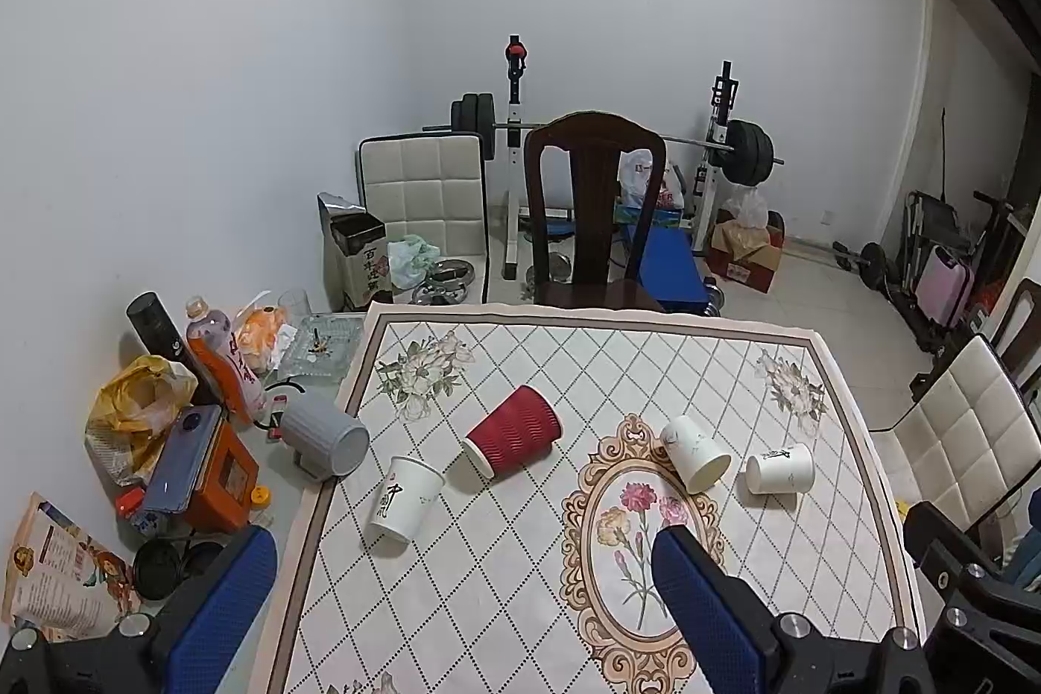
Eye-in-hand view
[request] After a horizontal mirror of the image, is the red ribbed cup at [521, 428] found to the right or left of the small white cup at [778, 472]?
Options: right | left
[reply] right
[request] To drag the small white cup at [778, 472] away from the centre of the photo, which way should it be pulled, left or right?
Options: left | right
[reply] right
